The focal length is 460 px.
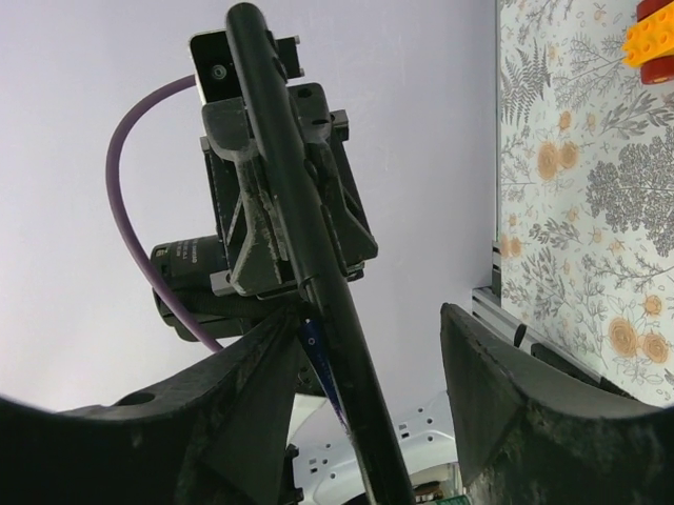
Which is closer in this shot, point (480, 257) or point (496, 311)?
point (496, 311)

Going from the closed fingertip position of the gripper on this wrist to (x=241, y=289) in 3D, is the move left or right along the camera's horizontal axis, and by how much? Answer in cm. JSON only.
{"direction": "left", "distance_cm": 5.2}

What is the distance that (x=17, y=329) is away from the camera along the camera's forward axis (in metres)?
0.704

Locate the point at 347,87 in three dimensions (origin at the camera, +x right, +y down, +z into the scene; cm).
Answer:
(1.6, -25.0, 69.3)

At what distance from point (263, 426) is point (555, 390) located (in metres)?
0.060

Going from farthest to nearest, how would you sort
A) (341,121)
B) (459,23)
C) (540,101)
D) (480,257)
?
(480,257)
(459,23)
(540,101)
(341,121)

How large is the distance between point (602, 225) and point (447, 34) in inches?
16.31

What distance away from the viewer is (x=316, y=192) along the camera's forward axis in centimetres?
13.0

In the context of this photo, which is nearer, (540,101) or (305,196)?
(305,196)

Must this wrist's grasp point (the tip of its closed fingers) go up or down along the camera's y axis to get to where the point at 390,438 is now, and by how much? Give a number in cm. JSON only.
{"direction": "down", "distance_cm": 2.6}

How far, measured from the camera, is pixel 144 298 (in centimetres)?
72.0

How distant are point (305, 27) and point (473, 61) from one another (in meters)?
0.265

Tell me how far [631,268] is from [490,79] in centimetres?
43.0

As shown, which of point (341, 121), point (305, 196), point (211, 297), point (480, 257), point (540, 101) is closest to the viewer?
point (305, 196)

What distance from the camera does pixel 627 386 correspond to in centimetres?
42.8

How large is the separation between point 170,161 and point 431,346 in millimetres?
523

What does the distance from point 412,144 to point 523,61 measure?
8.44 inches

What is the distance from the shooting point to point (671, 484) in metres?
0.036

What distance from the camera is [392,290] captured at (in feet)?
2.533

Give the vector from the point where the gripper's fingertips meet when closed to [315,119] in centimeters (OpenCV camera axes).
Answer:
(-2.1, -8.3, 6.8)

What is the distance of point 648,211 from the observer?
0.381 metres

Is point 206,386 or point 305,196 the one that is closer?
point 206,386

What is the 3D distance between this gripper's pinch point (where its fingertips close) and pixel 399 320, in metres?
0.652

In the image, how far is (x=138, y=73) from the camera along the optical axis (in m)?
0.651

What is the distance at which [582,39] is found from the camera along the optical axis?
443 mm

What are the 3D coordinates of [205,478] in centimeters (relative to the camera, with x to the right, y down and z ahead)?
(-1.9, 3.2, 6.6)

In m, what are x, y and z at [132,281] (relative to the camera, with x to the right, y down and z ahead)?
(-0.307, 0.044, 0.711)
